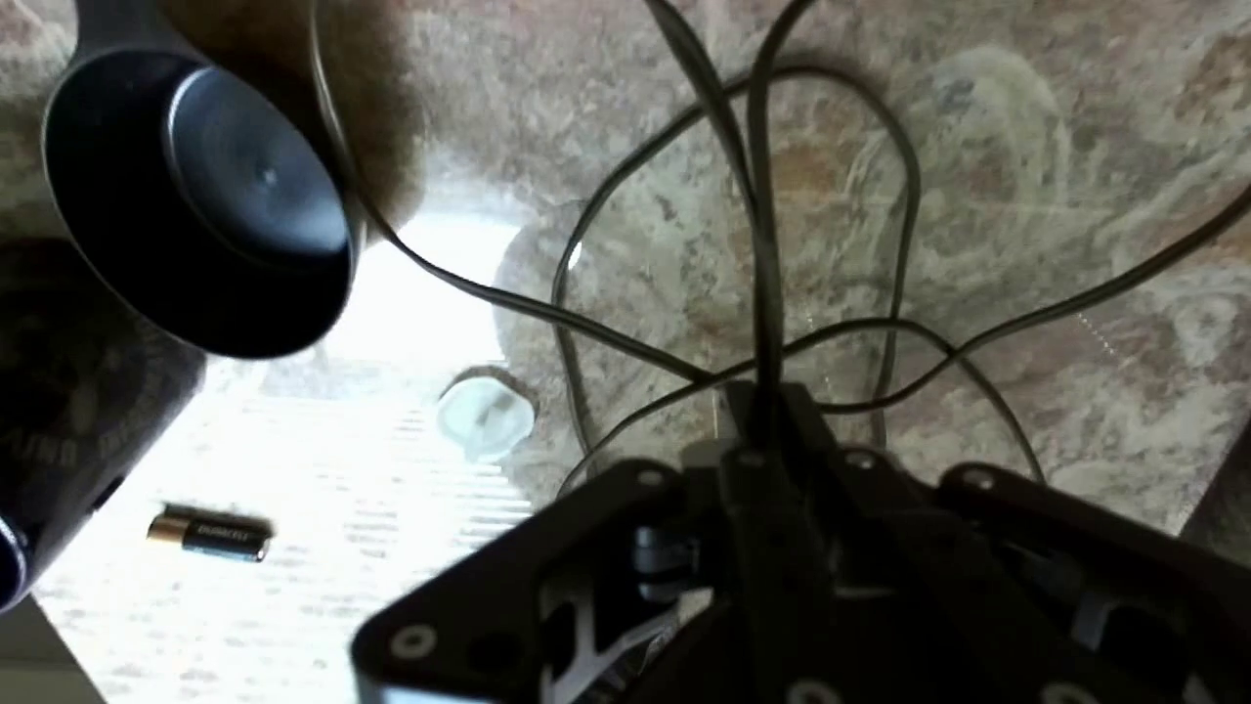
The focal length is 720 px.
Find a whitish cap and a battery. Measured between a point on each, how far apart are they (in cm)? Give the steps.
Whitish cap: at (486, 418), depth ≈ 28.5 cm
Battery: at (210, 536), depth ≈ 31.9 cm
Difference across the image ≈ 14.1 cm
Depth difference = 31.9 − 28.5 = 3.4 cm
Distance = √(difference across the image² + depth difference²) = √(14.1² + 3.4²) = 14.5 cm
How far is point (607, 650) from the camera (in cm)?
11.2
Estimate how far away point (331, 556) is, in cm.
33.8
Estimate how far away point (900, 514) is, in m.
0.103
